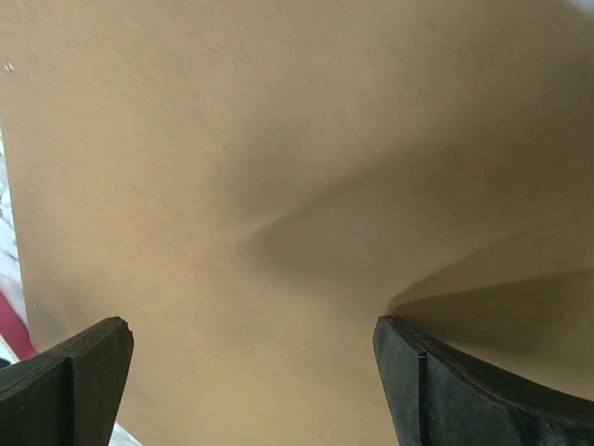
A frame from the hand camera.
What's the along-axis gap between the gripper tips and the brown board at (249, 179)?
4.4 centimeters.
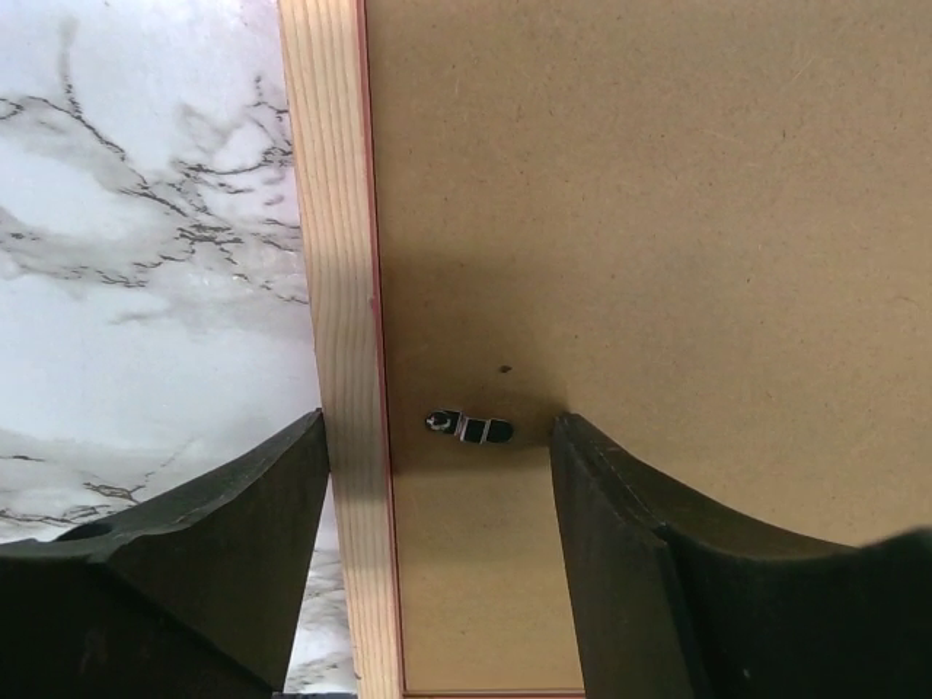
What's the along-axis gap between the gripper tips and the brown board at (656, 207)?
2.8 centimeters.
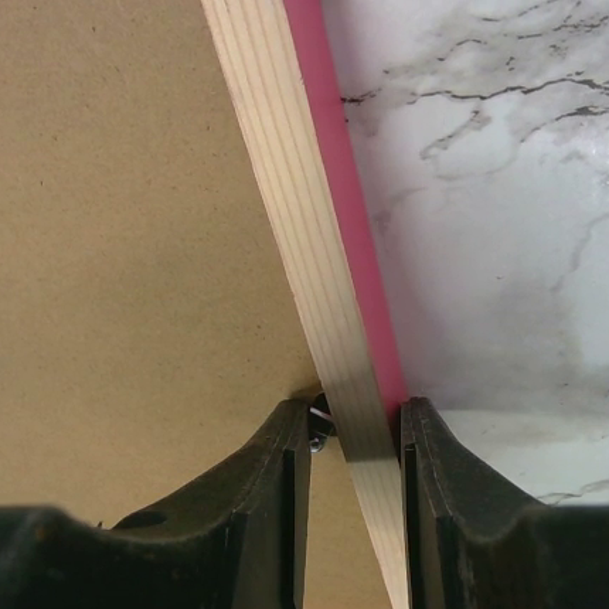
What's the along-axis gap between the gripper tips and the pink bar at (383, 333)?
0.8 centimeters.
